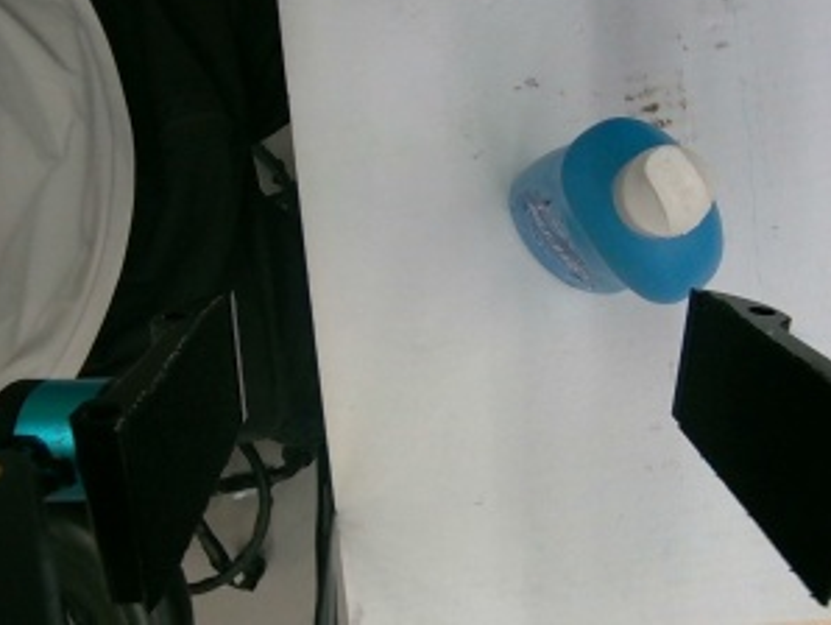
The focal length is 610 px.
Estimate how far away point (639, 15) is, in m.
0.40
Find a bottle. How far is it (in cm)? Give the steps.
Position in the image: (614, 216)
Edges: (574, 141), (671, 300)
Size in the image = sqrt((671 - 574)^2 + (300 - 141)^2) = 186 px
Actual size: about 7.9 cm
Distance from the camera = focal length * actual size / size in the image = 610 * 7.9 / 186 = 25.9 cm
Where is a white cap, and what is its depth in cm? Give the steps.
Position in the image: (659, 185)
Edges: (641, 154), (681, 234)
Size in the image = sqrt((681 - 641)^2 + (234 - 154)^2) = 89 px
Actual size: about 3.2 cm
Distance from the camera = focal length * actual size / size in the image = 610 * 3.2 / 89 = 21.9 cm
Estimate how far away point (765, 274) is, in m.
0.40
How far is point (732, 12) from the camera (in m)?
0.39
